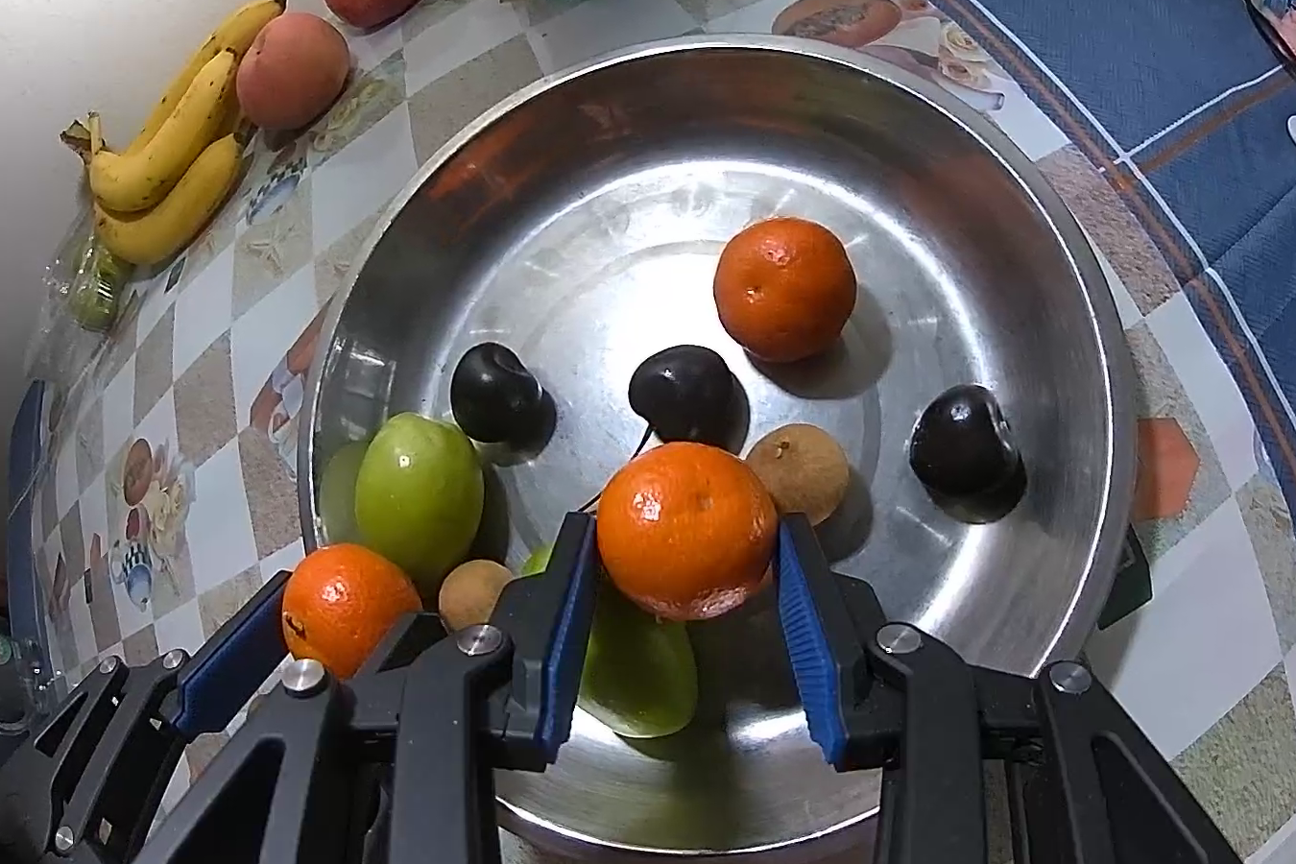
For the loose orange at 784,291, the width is 3.6 centimetres.
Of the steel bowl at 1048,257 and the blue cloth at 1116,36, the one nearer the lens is the steel bowl.
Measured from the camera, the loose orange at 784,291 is 13.5 centimetres away.
